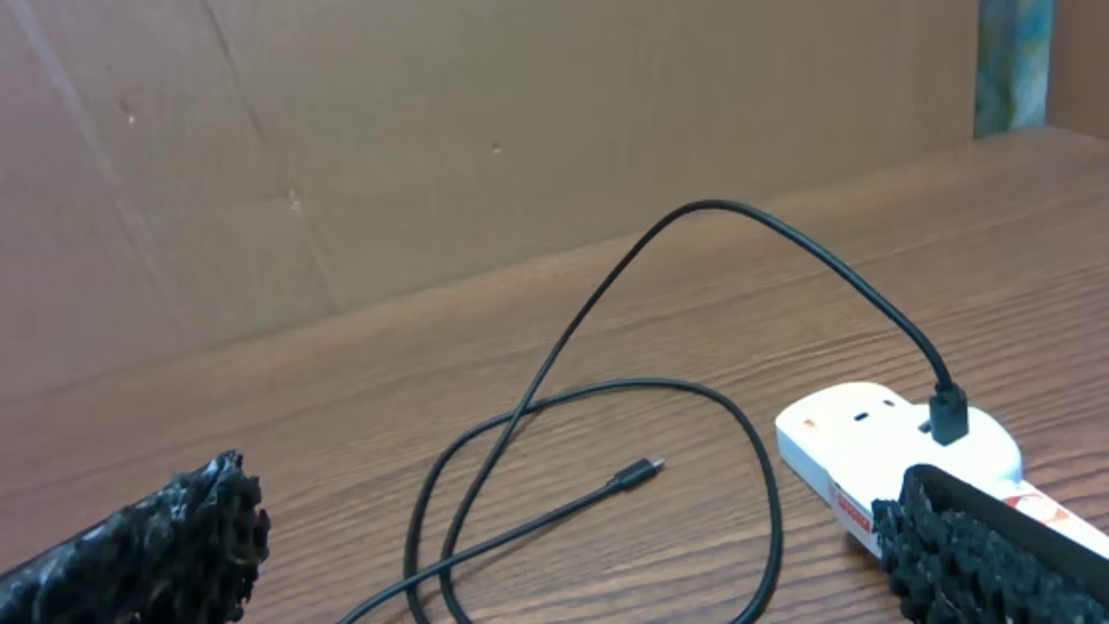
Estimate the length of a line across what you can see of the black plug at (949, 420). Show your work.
Actual span ≈ 2.4 cm
Edge pixels: (949, 385), (949, 443)
Apparent span = 443 - 385 = 58 px
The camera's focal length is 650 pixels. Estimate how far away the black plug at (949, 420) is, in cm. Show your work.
Distance = focal length × actual span / apparent span = 650 × 2.4 / 58 = 26.9 cm
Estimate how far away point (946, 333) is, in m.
0.396
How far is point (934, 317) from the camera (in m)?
0.412
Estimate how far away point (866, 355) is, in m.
0.396
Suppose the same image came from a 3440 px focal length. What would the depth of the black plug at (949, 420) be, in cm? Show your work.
Distance = focal length × actual span / apparent span = 3440 × 2.4 / 58 = 142.3 cm
